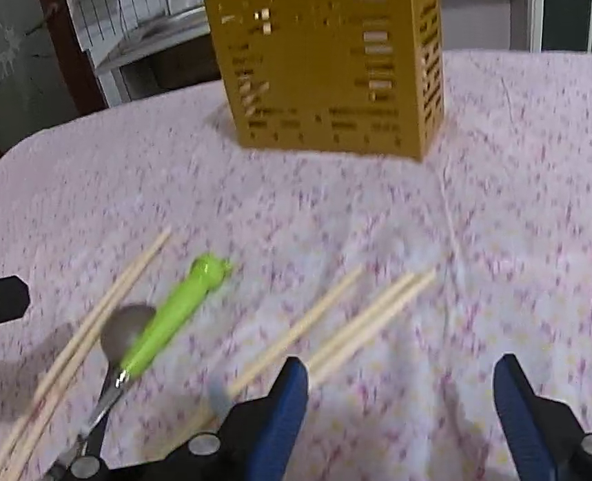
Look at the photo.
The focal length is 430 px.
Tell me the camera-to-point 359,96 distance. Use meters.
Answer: 0.263m.
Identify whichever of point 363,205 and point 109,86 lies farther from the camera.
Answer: Point 109,86.
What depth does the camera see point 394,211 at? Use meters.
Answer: 0.235m.
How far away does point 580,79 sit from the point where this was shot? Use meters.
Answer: 0.319m.
